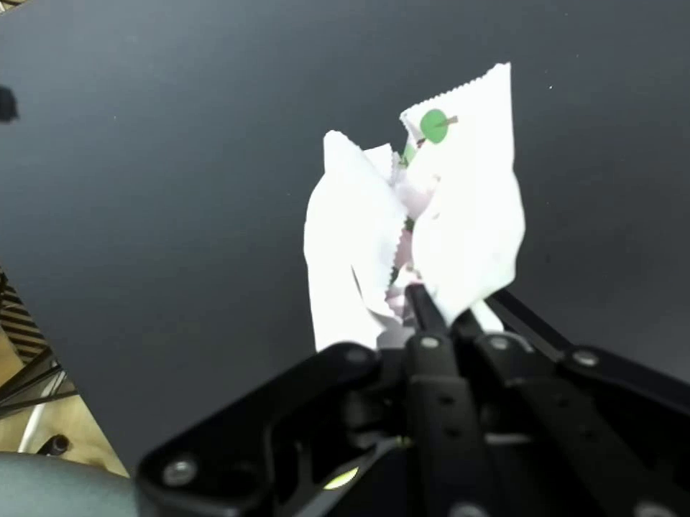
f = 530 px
the point at [530, 133] camera range: 44.2 centimeters.
range offset the point at [341, 271] behind the point at [267, 414]: 9.2 centimeters.
the point at [259, 295] depth estimate: 54.1 centimeters.
